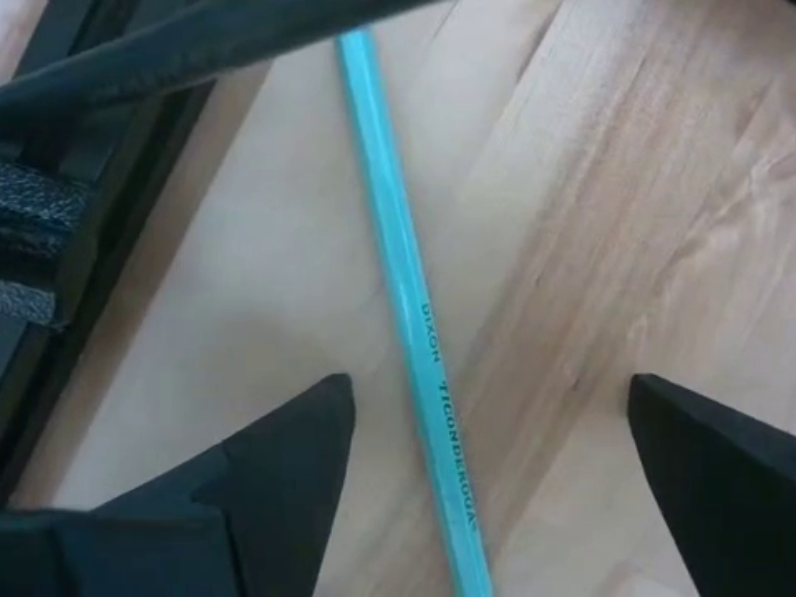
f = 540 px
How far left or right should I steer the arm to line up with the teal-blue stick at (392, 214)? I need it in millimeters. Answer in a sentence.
Lining my fingers up with the teal-blue stick at (392, 214) takes a sideways move of 19 mm left.
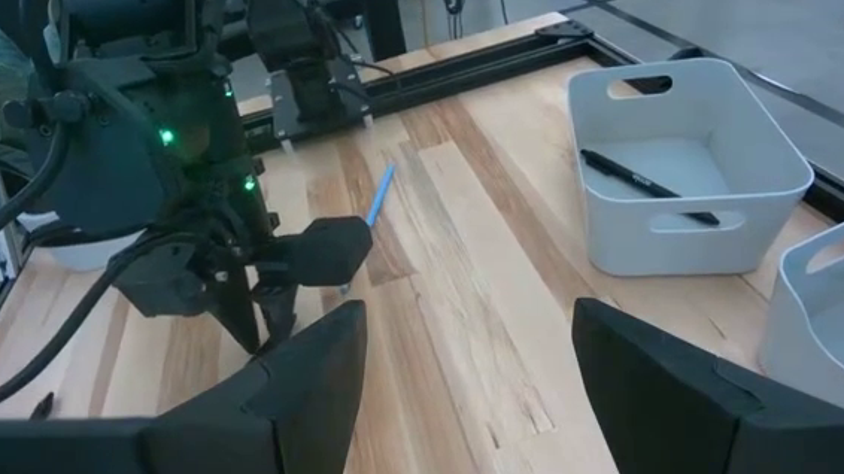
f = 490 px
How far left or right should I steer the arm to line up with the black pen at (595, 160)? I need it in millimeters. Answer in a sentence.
Lining my fingers up with the black pen at (595, 160) takes a sideways move of 153 mm right.
